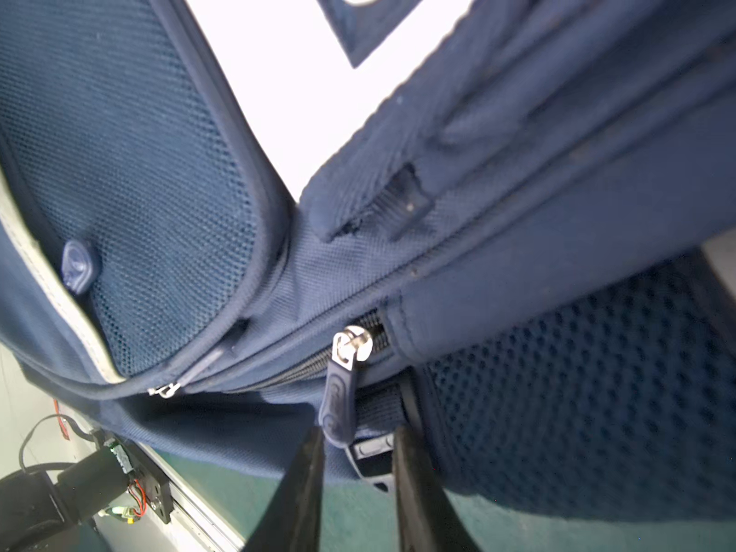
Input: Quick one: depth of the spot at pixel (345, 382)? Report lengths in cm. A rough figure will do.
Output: Estimated at 9 centimetres.
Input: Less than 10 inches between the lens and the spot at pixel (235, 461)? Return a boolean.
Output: True
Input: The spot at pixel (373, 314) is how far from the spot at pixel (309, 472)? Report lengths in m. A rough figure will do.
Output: Approximately 0.04 metres.
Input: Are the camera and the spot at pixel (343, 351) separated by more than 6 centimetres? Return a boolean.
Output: True
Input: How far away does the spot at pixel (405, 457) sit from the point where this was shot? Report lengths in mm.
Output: Depth: 80 millimetres.
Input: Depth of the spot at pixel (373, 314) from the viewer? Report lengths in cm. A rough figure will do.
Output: The depth is 9 centimetres.
